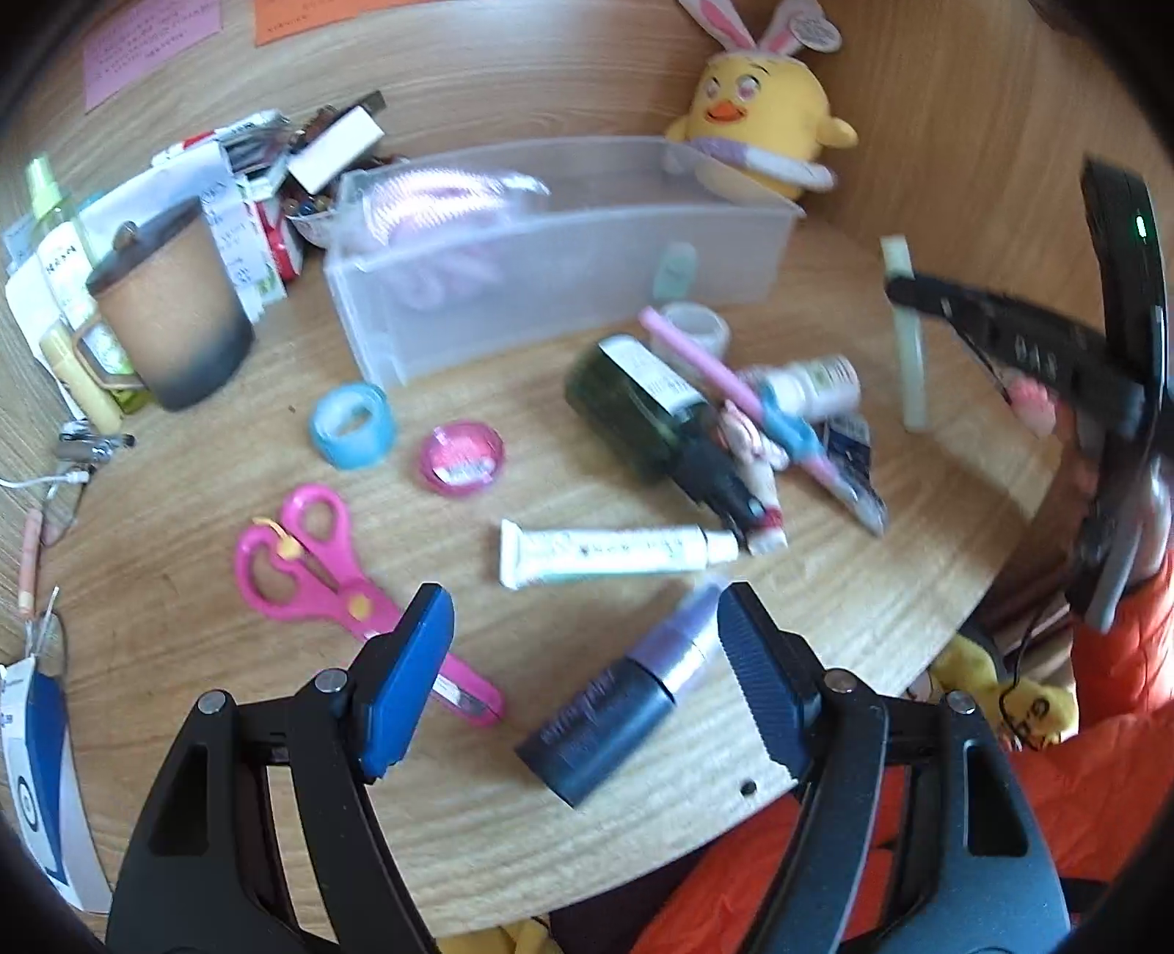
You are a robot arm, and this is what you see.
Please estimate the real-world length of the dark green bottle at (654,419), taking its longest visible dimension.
Approximately 3.6 in.
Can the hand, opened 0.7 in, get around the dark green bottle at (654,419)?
No
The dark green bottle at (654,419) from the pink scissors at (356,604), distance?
Straight line: 5.0 in.
